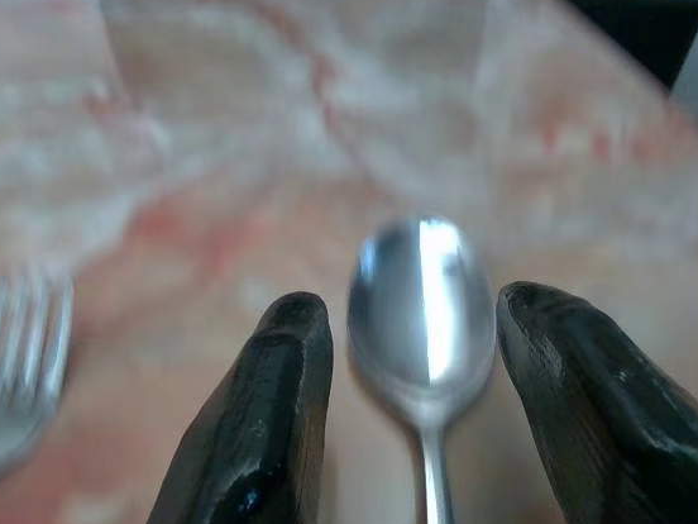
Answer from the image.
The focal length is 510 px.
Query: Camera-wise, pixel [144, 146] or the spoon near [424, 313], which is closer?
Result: spoon near [424, 313]
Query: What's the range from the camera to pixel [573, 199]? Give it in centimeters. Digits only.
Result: 19.0
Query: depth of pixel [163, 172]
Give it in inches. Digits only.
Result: 8.5
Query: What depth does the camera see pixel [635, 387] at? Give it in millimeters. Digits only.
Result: 63
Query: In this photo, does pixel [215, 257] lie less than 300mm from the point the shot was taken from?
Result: yes
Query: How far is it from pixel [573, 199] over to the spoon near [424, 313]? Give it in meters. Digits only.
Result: 0.088
